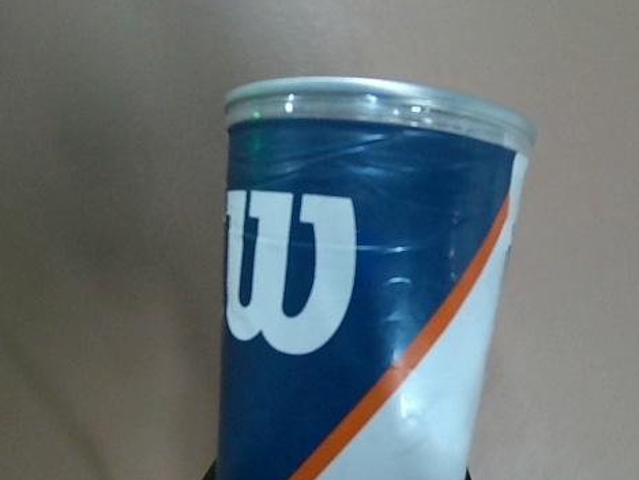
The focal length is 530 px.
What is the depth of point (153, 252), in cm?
23.3
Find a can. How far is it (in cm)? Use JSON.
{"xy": [371, 205], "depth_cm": 8.5}
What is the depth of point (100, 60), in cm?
23.3
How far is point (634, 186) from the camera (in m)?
0.24
